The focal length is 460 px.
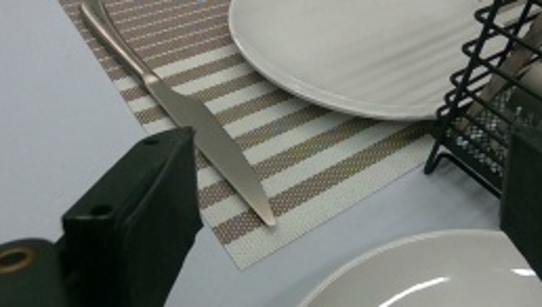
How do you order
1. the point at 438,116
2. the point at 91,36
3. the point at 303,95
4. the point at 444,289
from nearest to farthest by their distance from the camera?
the point at 444,289
the point at 438,116
the point at 303,95
the point at 91,36

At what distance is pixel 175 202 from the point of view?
3.34 inches

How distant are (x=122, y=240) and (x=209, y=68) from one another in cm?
24.2

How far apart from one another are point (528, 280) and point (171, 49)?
0.819ft

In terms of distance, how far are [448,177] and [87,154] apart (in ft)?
0.632

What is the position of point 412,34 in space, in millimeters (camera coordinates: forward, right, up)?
(326, 106, 88)

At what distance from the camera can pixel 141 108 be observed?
0.889 feet

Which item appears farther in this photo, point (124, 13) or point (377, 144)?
point (124, 13)

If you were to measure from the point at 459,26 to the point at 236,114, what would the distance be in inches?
7.62

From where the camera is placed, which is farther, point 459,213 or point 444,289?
point 459,213

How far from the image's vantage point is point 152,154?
0.085 metres

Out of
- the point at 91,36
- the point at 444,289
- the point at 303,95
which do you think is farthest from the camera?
the point at 91,36

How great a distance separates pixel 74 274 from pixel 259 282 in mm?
140

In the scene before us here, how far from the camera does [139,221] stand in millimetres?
71

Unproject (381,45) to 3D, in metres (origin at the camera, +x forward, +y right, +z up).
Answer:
(0.314, 0.079, 0.077)

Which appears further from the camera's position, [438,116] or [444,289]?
[438,116]

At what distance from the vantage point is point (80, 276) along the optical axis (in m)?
0.069

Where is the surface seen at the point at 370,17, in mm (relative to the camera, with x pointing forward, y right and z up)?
(340, 77, 105)

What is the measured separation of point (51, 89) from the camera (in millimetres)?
281

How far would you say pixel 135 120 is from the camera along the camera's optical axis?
265mm

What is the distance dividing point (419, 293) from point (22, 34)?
0.978 ft

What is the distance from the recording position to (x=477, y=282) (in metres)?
0.187

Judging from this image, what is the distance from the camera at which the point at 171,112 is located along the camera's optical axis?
0.263 meters
